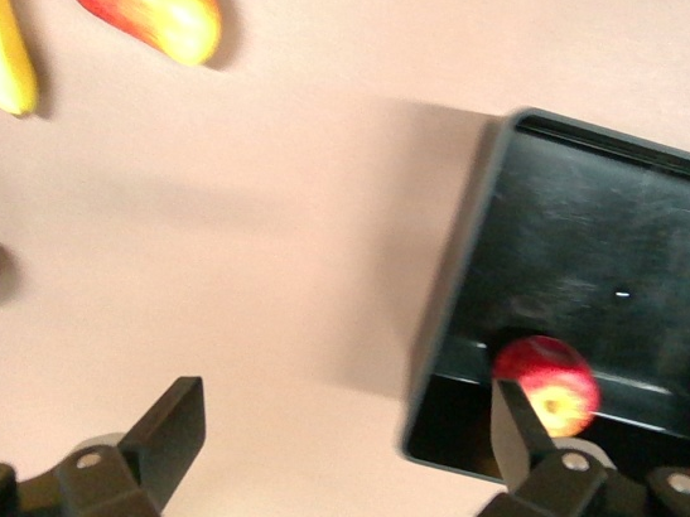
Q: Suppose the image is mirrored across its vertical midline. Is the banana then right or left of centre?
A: Right.
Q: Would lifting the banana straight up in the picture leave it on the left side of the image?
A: Yes.
